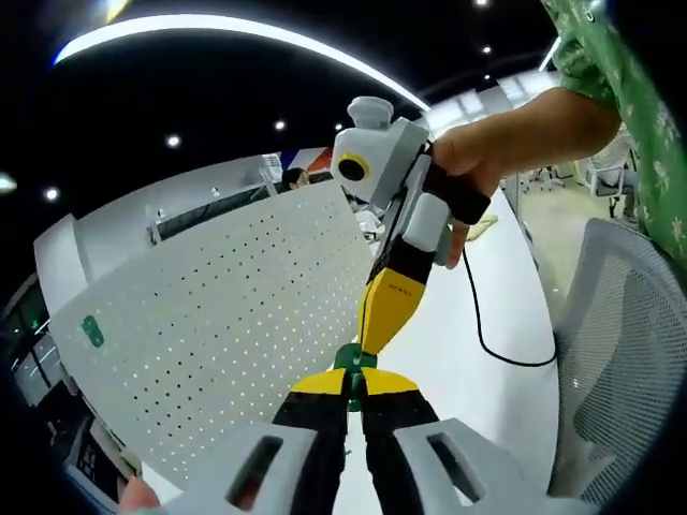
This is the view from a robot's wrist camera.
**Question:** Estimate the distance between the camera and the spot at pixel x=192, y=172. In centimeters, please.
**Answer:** Approximately 240.9 centimetres.

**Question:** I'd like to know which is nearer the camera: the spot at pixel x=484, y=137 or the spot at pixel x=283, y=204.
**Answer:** The spot at pixel x=484, y=137.

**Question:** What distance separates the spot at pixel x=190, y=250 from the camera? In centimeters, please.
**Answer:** Approximately 29.0 centimetres.

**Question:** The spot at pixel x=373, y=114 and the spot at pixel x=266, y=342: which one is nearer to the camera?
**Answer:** The spot at pixel x=373, y=114.

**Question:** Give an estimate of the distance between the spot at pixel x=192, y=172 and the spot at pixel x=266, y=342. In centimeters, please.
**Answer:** Approximately 320.4 centimetres.

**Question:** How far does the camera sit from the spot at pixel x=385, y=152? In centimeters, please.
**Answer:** Approximately 15.0 centimetres.

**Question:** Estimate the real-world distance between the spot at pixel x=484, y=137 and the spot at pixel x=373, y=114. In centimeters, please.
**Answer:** Approximately 9.9 centimetres.

